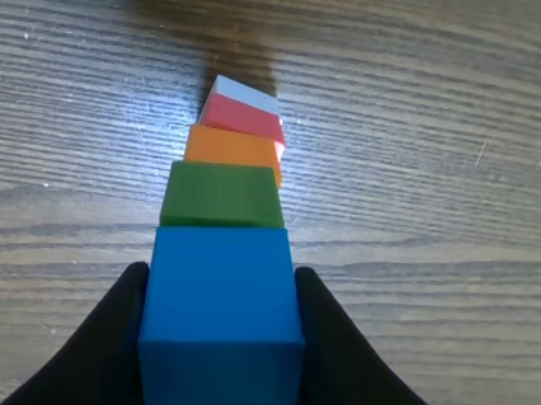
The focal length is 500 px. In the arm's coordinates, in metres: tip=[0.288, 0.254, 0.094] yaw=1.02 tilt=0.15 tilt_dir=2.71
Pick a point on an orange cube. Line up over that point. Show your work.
Orange cube: pixel (233, 148)
Going straight down, the gripper lands at: (216, 294)
Offset right in the image: about 0.003 m
Offset up in the image: about 0.012 m
Image right, in the arm's axes = (cos(yaw), sin(yaw)) = (cos(1.02), sin(1.02)) = (0.523, 0.852)
Image up, in the arm's axes = (-sin(yaw), cos(yaw)) = (-0.852, 0.523)
Move = offset right * image right + offset up * image up = 0.003 * (0.523, 0.852) + 0.012 * (-0.852, 0.523) = (-0.009, 0.009) m
Target = tip + move = (0.288, 0.254) + (-0.009, 0.009) = (0.279, 0.263) m
Distance to move = sqrt((-0.009)^2 + 0.009^2) = 0.013 m
Lined up already (within 0.02 m)? 0.013 < 0.02, so yes
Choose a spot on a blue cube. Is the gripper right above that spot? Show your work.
Blue cube: pixel (221, 325)
Going straight down, the gripper lands at: (216, 294)
Offset right in the image: about 0.001 m
Offset up in the image: about 0.009 m, after correcting for the viewing angle (in raw pixels, the point is below the landing spot)
Image right, in the arm's axes = (cos(yaw), sin(yaw)) = (cos(1.02), sin(1.02)) = (0.523, 0.852)
Image up, in the arm's axes = (-sin(yaw), cos(yaw)) = (-0.852, 0.523)
Move = offset right * image right + offset up * image up = 0.001 * (0.523, 0.852) + 0.009 * (-0.852, 0.523) = (-0.007, 0.006) m
Target = tip + move = (0.288, 0.254) + (-0.007, 0.006) = (0.281, 0.260) m
Distance to move = sqrt((-0.007)^2 + 0.006^2) = 0.009 m
Lined up (within 0.02 m)? 0.009 < 0.02, so yes
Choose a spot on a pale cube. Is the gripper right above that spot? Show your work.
Pale cube: pixel (244, 97)
Going straight down, the gripper lands at: (216, 294)
Offset right in the image: about 0.006 m
Offset up in the image: about 0.017 m
Image right, in the arm's axes = (cos(yaw), sin(yaw)) = (cos(1.02), sin(1.02)) = (0.523, 0.852)
Image up, in the arm's axes = (-sin(yaw), cos(yaw)) = (-0.852, 0.523)
Move = offset right * image right + offset up * image up = 0.006 * (0.523, 0.852) + 0.017 * (-0.852, 0.523) = (-0.011, 0.014) m
Target = tip + move = (0.288, 0.254) + (-0.011, 0.014) = (0.277, 0.268) m
Distance to move = sqrt((-0.011)^2 + 0.014^2) = 0.018 m
Lined up (within 0.02 m)? 0.018 < 0.02, so yes
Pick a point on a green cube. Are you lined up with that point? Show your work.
Green cube: pixel (221, 197)
Going straight down, the gripper lands at: (216, 294)
Offset right in the image: about 0.000 m
Offset up in the image: about 0.013 m
Image right, in the arm's axes = (cos(yaw), sin(yaw)) = (cos(1.02), sin(1.02)) = (0.523, 0.852)
Image up, in the arm's axes = (-sin(yaw), cos(yaw)) = (-0.852, 0.523)
Move = offset right * image right + offset up * image up = 0.000 * (0.523, 0.852) + 0.013 * (-0.852, 0.523) = (-0.011, 0.007) m
Target = tip + move = (0.288, 0.254) + (-0.011, 0.007) = (0.277, 0.261) m
Distance to move = sqrt((-0.011)^2 + 0.007^2) = 0.013 m
Lined up (within 0.02 m)? 0.013 < 0.02, so yes
